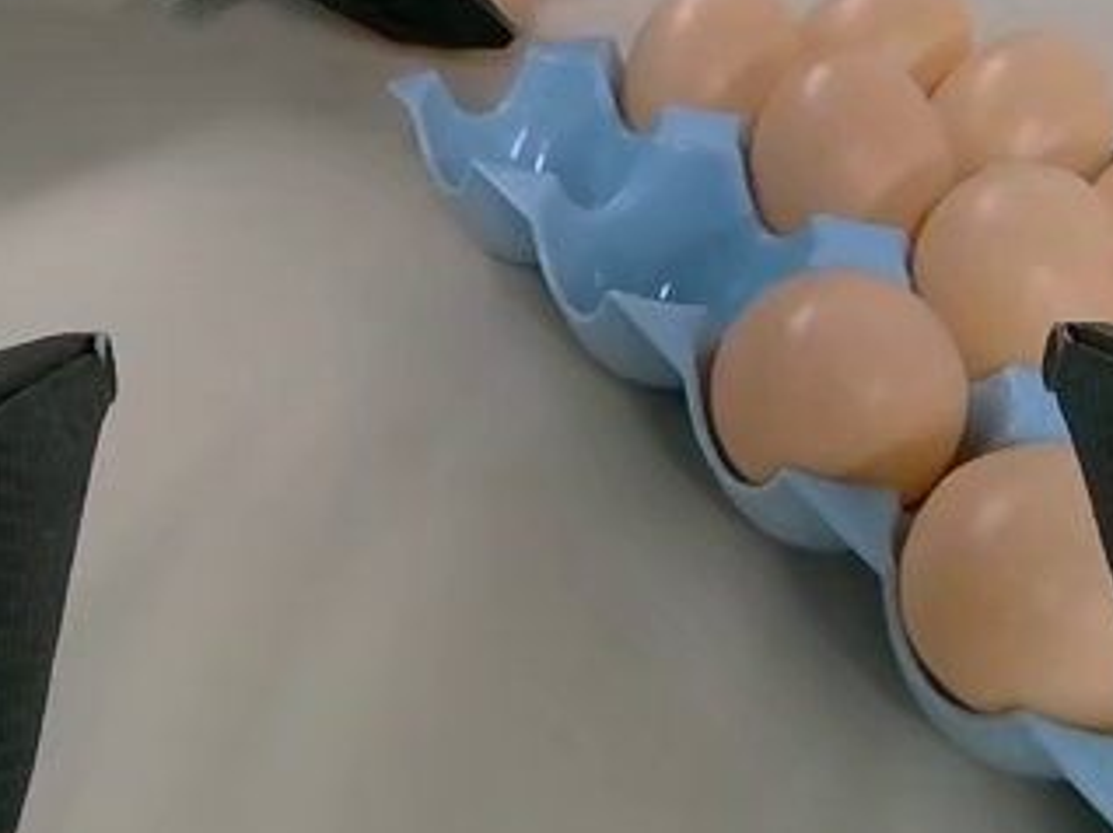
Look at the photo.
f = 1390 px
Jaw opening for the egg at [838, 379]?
4.0 centimeters
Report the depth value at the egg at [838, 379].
21.4 centimeters
